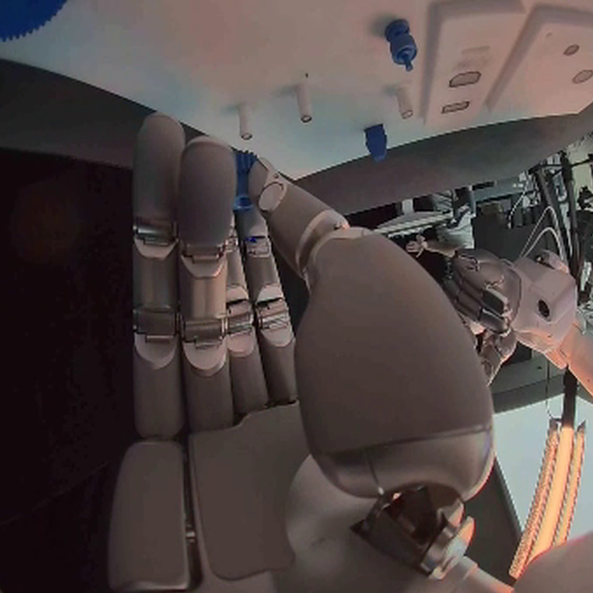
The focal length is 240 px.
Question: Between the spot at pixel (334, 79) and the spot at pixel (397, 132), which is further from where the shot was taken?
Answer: the spot at pixel (397, 132)

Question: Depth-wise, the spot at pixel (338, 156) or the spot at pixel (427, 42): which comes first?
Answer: the spot at pixel (427, 42)

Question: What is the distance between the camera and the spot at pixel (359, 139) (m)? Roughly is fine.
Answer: around 0.20 m

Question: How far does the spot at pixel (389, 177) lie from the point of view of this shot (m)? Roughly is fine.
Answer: around 0.36 m

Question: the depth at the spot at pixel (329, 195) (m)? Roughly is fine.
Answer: around 0.42 m

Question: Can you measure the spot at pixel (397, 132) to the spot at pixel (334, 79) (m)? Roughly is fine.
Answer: around 0.11 m

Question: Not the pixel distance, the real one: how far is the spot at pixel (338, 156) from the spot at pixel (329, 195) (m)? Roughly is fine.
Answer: around 0.18 m

